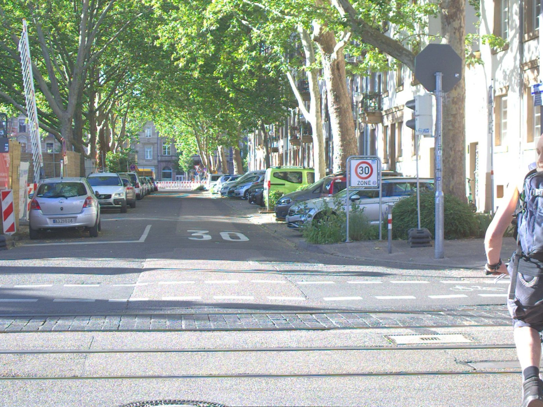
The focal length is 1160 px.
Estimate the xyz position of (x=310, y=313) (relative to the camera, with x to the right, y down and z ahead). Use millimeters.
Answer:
(445, 1271, 13502)

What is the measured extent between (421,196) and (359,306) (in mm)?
11355

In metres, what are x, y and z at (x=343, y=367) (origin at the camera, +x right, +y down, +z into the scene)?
(0.59, 1.34, 9.58)

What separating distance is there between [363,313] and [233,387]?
5172mm

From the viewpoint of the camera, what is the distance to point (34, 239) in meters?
28.2

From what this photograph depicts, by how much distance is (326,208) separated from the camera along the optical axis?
2915 cm

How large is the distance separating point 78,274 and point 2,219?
10067mm

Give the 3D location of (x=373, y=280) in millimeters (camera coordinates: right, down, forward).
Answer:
(1552, 1163, 17663)

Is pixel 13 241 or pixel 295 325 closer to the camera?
pixel 295 325

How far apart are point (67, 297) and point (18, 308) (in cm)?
119

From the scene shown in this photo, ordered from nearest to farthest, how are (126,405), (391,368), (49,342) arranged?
(126,405)
(391,368)
(49,342)

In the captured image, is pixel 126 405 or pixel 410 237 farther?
pixel 410 237

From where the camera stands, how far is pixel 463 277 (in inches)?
723

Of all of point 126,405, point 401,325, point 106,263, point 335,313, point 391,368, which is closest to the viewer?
point 126,405

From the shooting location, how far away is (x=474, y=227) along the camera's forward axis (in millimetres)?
24697

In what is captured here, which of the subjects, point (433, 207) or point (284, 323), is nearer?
point (284, 323)

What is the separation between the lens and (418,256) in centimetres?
2234

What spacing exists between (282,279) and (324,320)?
4700 millimetres

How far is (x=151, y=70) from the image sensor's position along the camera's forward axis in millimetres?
79667

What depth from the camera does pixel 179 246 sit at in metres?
24.7

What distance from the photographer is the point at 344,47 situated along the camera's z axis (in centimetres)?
3878

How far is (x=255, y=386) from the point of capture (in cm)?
863

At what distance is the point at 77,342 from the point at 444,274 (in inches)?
367
